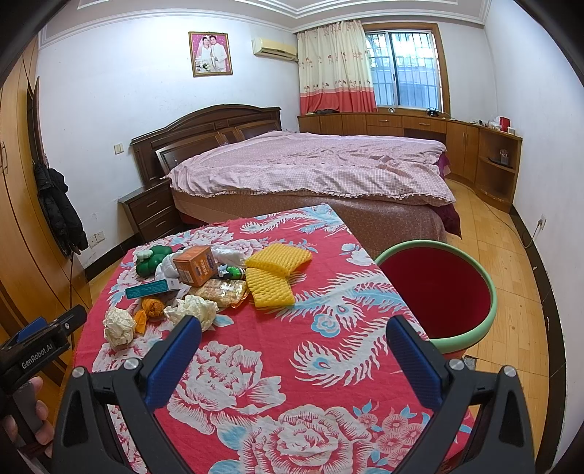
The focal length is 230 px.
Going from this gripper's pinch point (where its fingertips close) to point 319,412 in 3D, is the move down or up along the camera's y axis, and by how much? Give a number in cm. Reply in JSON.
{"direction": "down", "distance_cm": 11.1}

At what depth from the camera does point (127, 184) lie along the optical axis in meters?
1.569

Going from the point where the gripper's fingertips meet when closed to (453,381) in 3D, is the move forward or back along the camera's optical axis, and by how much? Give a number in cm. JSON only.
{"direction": "back", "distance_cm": 7.6}

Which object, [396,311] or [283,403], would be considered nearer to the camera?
[283,403]

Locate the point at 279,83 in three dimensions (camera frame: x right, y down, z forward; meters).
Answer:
(-0.200, -2.547, 2.637)

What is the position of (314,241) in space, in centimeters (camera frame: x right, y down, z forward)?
(4.1, -2.2, 41.4)

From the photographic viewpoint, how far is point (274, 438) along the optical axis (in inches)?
5.95

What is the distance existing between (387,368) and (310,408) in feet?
0.288

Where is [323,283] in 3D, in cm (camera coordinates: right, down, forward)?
(4.5, 4.2, 31.8)

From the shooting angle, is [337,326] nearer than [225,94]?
Yes

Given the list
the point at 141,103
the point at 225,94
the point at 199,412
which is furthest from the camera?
the point at 225,94

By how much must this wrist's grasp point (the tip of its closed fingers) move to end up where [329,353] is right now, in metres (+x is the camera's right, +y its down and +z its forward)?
(0.038, 0.071, 0.094)

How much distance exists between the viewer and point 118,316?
0.784 ft

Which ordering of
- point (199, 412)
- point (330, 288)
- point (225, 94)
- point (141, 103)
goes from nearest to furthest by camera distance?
point (199, 412), point (330, 288), point (141, 103), point (225, 94)

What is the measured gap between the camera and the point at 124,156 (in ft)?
4.766

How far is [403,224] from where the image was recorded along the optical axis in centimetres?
72.0

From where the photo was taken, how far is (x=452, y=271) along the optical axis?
0.364 metres

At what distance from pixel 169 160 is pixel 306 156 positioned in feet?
4.271

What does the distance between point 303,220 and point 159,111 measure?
214.8 cm

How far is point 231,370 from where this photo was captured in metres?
0.219

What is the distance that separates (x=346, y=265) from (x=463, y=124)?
2.825 metres

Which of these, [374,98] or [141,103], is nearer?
[141,103]

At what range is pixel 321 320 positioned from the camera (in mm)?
263

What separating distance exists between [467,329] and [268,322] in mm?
379

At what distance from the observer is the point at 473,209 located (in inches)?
61.52

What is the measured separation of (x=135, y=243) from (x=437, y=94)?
4.242 m

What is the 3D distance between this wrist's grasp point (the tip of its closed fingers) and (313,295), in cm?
17.5
